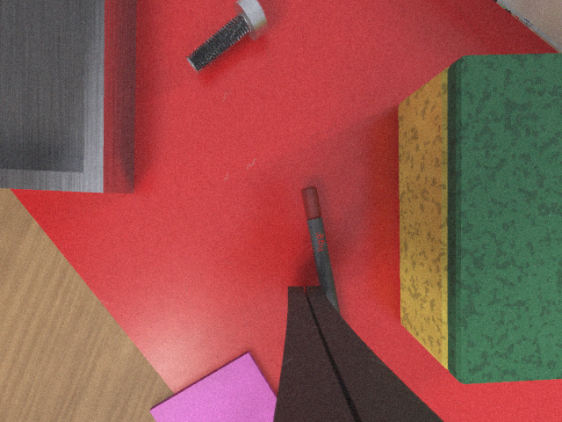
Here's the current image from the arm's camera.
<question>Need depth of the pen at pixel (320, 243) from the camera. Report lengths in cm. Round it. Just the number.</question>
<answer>11</answer>
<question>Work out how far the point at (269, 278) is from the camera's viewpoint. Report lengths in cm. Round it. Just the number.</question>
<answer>12</answer>
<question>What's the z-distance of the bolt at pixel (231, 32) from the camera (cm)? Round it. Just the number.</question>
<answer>11</answer>
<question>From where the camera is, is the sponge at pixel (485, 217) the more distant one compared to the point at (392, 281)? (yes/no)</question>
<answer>No</answer>
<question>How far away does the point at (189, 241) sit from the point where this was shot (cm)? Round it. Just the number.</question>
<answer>12</answer>
